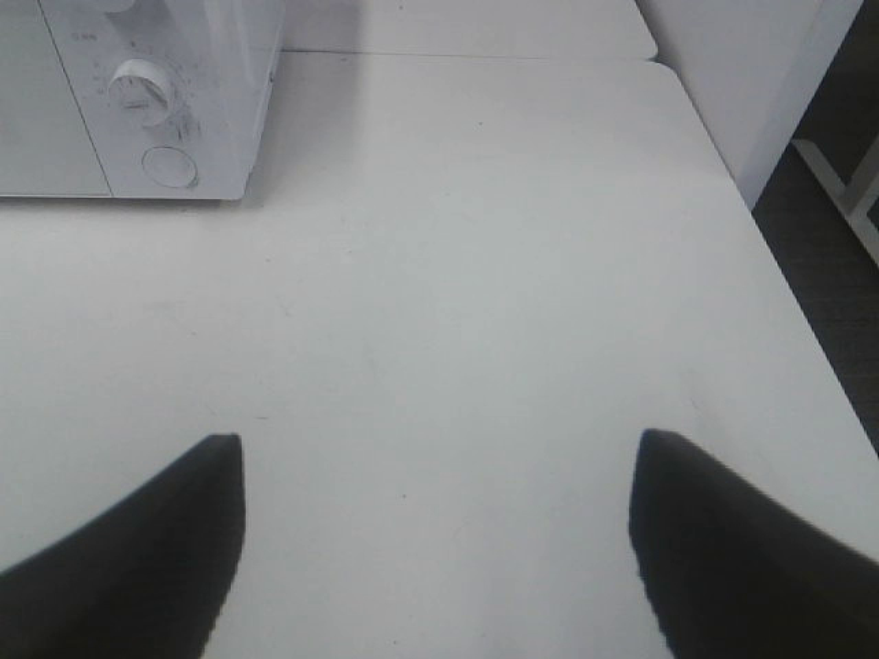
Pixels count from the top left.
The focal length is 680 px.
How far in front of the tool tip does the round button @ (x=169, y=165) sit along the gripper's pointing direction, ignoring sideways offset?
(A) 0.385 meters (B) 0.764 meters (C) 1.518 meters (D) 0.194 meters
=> (A)
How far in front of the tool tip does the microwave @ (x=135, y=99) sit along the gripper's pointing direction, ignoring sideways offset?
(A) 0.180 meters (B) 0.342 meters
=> (B)
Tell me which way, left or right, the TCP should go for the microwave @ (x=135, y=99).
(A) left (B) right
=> (A)
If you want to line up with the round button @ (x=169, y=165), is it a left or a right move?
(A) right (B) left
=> (B)
